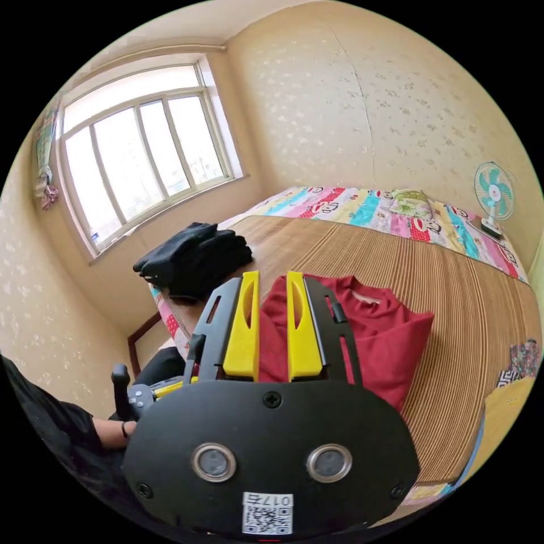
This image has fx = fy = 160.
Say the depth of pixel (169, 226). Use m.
1.27 meters

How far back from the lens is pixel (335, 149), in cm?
104 centimeters

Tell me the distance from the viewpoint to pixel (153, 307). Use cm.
139 centimeters

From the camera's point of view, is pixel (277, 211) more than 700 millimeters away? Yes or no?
yes

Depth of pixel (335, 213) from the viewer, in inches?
33 inches

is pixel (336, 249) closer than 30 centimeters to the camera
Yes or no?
no

